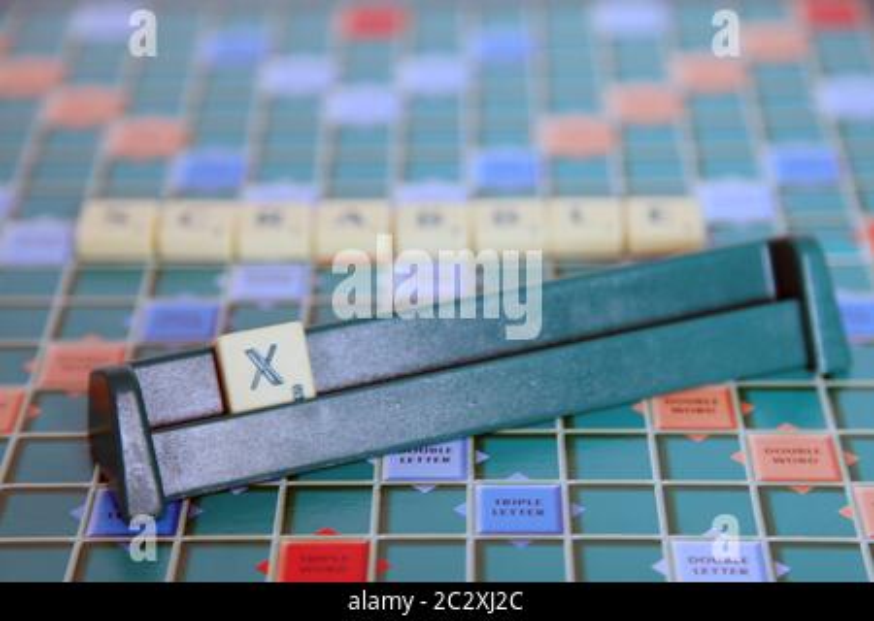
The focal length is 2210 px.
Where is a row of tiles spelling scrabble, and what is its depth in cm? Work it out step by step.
Pixel: (379, 216)
Edge pixels: (76, 233), (700, 222)
Apparent size = sqrt((700 - 76)**2 + (233 - 222)**2) = 624 px
Real size ~ 15.6 cm
Depth = focal length * real size / apparent size = 2210 * 15.6 / 624 = 55.2 cm
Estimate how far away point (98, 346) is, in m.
0.52
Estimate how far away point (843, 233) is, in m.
0.56
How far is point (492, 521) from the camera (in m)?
0.47
